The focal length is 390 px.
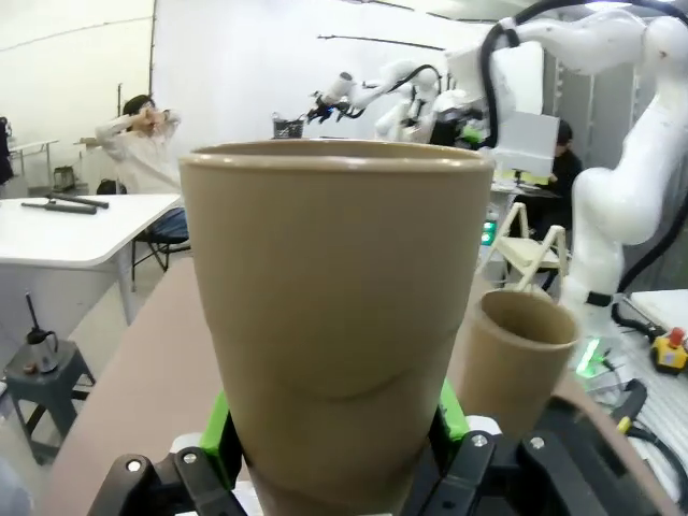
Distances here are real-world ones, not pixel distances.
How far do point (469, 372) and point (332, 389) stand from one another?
229mm

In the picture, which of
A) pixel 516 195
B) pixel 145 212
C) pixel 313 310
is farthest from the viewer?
pixel 516 195

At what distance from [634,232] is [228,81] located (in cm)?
305.2

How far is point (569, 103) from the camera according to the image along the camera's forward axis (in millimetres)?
3201

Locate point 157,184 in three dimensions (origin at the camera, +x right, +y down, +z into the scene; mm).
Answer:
(-1074, -476, 2123)

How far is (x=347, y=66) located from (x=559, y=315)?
3.071 meters

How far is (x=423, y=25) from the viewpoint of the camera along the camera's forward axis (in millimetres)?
2903

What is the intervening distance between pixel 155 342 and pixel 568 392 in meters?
0.530

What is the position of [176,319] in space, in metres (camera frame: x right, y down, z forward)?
(-0.229, 0.079, 0.520)

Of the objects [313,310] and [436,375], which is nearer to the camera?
[313,310]

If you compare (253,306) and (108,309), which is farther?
(108,309)

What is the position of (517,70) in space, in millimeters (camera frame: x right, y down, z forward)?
(1577, -1702, 2882)

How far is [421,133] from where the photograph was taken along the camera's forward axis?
0.617 meters

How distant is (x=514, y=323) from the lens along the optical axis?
30.6 centimetres

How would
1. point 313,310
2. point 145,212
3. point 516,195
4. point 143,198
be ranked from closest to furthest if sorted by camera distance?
point 313,310, point 145,212, point 143,198, point 516,195

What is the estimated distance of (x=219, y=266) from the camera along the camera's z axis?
71 mm

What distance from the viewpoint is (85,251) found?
76.2 centimetres

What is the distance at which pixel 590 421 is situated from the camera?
13.50 inches

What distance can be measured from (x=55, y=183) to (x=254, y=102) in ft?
9.023

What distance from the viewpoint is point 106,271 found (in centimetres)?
259.9

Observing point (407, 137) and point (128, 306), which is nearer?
point (407, 137)

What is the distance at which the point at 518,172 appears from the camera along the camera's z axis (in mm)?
2069

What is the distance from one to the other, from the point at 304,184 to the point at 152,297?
1.939ft
